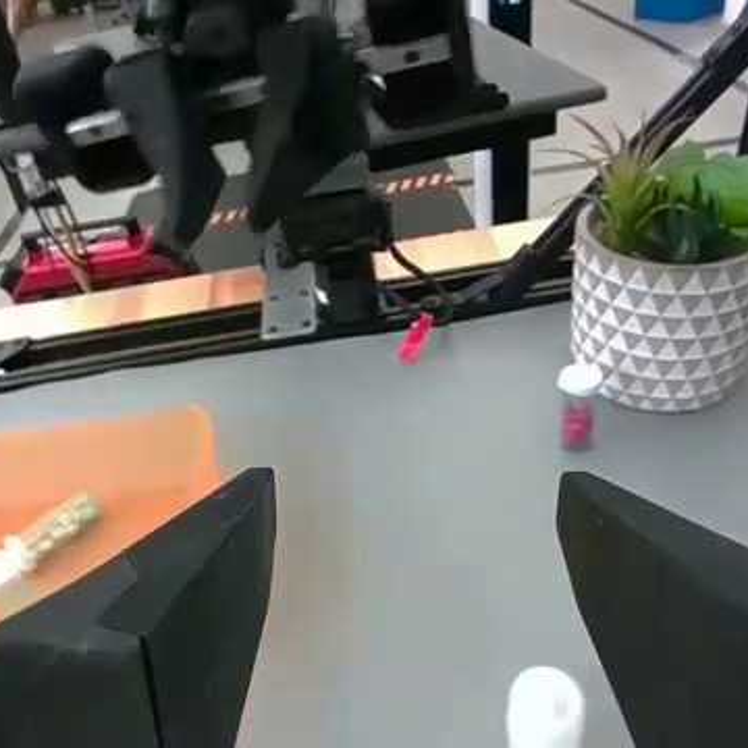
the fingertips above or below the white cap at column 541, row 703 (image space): above
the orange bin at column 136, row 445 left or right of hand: left
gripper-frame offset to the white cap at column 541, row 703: right 68 mm, down 173 mm, forward 127 mm
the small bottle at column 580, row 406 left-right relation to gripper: right
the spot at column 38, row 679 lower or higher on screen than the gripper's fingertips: lower
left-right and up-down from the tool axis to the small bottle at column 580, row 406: right 139 mm, down 116 mm
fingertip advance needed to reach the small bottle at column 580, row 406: 326 mm
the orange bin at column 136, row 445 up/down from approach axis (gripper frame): down 152 mm
